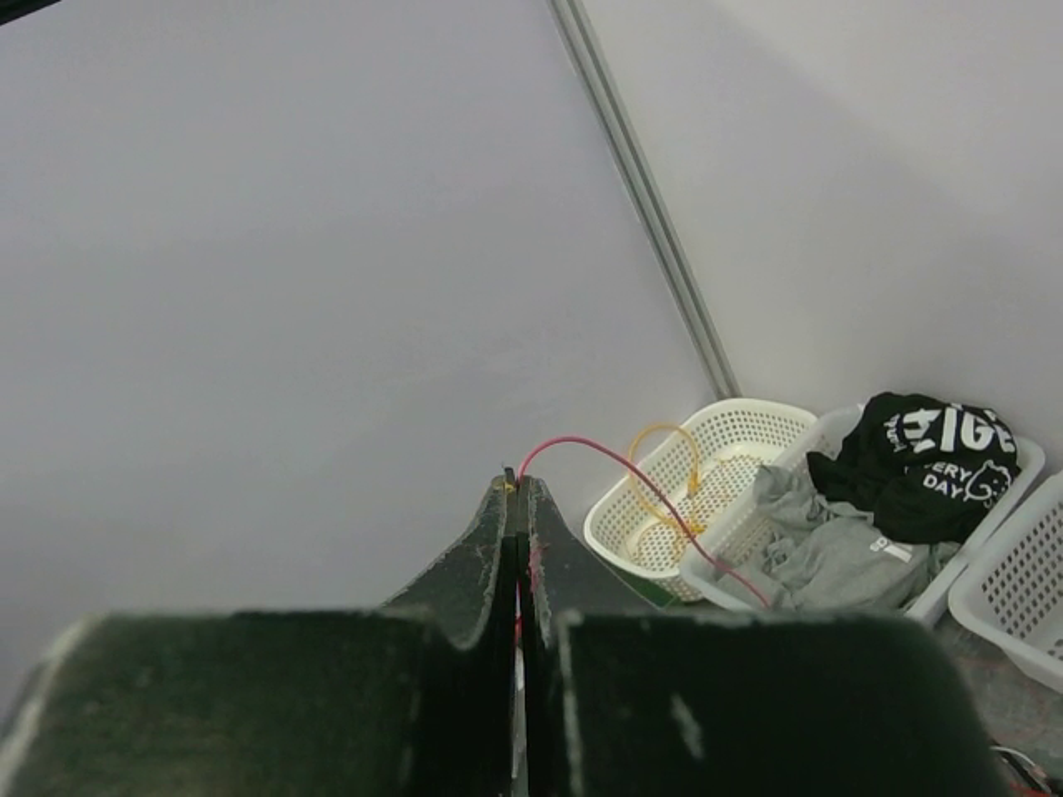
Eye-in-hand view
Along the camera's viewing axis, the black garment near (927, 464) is 69 cm out.
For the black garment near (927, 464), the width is 17 cm.
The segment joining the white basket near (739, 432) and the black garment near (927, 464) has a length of 39 cm.
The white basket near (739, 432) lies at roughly 107 cm from the camera.
